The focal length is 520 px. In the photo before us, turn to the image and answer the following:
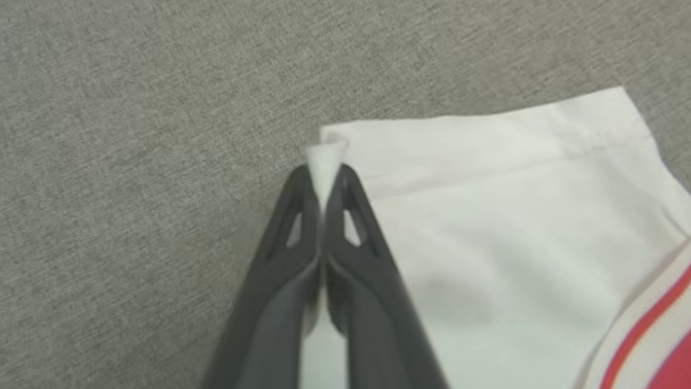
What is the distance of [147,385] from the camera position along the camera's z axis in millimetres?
137

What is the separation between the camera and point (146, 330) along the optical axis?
140 millimetres

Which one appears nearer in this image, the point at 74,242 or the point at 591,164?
the point at 74,242

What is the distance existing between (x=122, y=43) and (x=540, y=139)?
0.140m

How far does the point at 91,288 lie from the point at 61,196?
0.095 feet

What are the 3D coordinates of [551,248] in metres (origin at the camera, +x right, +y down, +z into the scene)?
(0.061, 0.015, 0.160)

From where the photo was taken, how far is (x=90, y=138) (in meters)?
0.151

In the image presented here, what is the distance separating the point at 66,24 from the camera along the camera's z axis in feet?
0.534

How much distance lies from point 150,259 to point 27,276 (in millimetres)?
34

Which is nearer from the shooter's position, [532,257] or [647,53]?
[532,257]

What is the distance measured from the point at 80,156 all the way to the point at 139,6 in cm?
5.7

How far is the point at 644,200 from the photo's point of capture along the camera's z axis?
167 millimetres

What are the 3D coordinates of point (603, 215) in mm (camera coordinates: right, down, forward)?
(79, 6, 166)

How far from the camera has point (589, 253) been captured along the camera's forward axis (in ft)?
0.533

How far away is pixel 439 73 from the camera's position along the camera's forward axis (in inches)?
6.72

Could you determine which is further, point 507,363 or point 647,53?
point 647,53

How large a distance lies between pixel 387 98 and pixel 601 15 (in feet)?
0.283

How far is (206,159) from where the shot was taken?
0.154 m

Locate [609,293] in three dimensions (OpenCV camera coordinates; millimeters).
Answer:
(77, 28, 159)

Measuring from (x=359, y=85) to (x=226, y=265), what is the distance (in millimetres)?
70

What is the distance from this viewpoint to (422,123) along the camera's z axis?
16.5 centimetres
